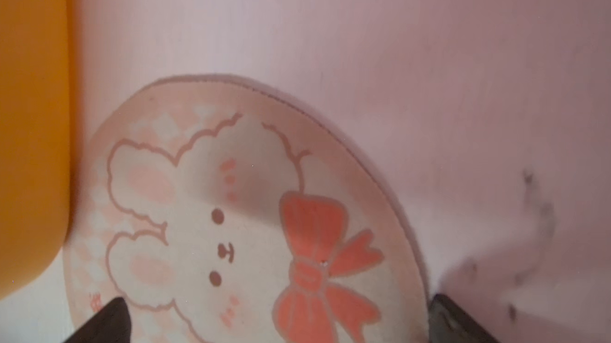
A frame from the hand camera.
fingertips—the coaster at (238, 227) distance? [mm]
About 37 millimeters.
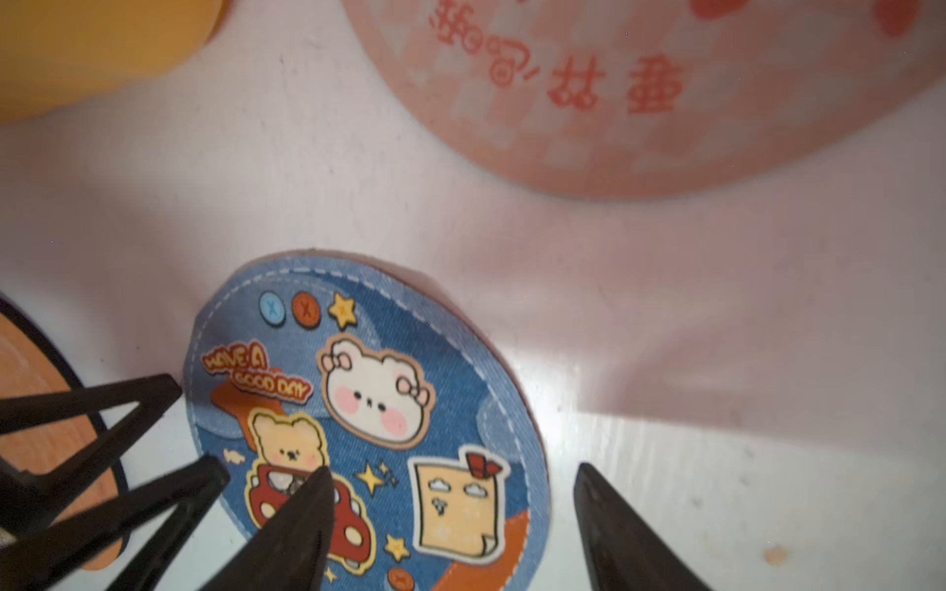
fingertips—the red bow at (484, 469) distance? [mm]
About 38 millimeters.
